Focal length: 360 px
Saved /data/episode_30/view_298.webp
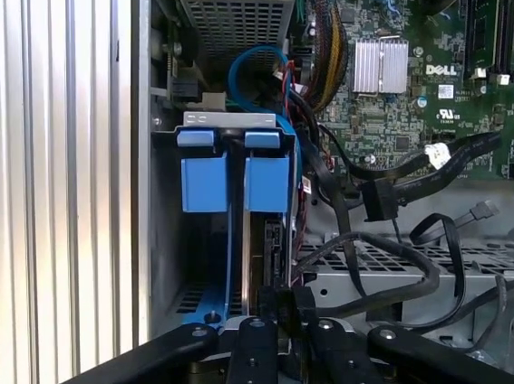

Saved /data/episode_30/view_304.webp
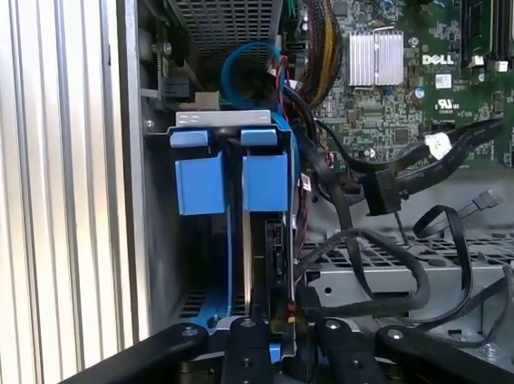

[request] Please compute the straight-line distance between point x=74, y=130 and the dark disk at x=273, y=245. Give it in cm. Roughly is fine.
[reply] 24 centimeters
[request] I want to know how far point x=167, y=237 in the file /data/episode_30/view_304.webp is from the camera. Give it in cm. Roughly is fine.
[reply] 21 centimeters
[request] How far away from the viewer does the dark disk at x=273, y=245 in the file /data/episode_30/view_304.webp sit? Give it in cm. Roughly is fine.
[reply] 18 centimeters
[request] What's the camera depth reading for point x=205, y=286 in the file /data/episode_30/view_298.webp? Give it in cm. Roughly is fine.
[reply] 26 centimeters
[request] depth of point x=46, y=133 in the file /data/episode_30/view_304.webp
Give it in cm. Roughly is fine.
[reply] 32 centimeters
